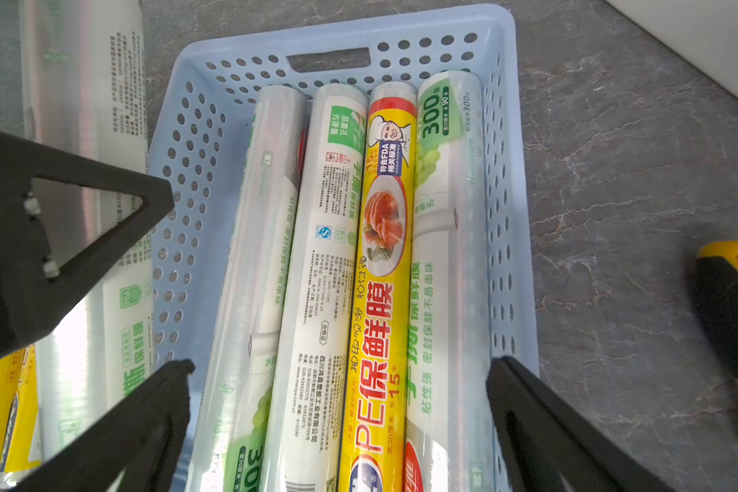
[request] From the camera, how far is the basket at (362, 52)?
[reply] 9 in
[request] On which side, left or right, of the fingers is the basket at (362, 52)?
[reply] right
